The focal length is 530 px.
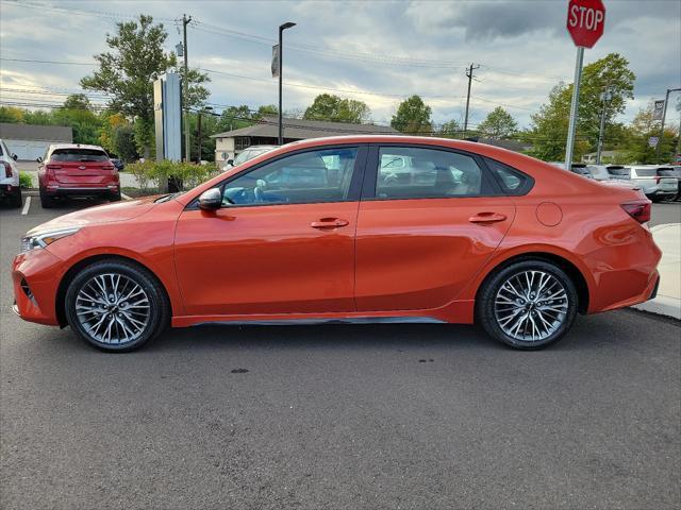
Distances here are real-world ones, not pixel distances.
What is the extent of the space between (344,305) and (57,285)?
2156mm

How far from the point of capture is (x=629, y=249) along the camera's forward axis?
4145 millimetres

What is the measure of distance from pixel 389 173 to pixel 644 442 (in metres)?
2.42

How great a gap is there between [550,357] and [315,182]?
2280mm

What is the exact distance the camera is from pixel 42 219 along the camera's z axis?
1141cm

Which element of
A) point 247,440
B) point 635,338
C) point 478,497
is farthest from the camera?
point 635,338

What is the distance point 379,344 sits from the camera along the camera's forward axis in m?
4.30

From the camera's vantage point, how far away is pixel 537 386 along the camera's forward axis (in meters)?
3.56

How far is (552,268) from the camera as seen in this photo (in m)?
4.09

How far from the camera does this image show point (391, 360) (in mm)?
3959

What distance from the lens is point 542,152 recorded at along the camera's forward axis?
45.6 metres

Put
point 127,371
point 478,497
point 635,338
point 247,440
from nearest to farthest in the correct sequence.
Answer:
point 478,497, point 247,440, point 127,371, point 635,338

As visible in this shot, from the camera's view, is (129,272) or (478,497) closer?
(478,497)

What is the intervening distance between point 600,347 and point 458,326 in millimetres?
1176

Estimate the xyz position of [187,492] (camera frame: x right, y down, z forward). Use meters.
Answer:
(-0.69, 1.07, 2.38)

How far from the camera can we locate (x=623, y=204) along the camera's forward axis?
13.6 feet

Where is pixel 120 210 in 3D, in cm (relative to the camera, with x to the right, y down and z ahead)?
(-172, -35, 412)

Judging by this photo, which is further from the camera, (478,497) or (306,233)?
(306,233)

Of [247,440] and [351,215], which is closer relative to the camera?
[247,440]

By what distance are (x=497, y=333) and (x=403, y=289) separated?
86 centimetres

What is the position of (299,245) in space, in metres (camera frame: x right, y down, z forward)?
(-0.30, -0.07, 3.89)

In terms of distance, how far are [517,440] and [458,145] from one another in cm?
233

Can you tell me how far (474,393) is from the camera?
3426 mm
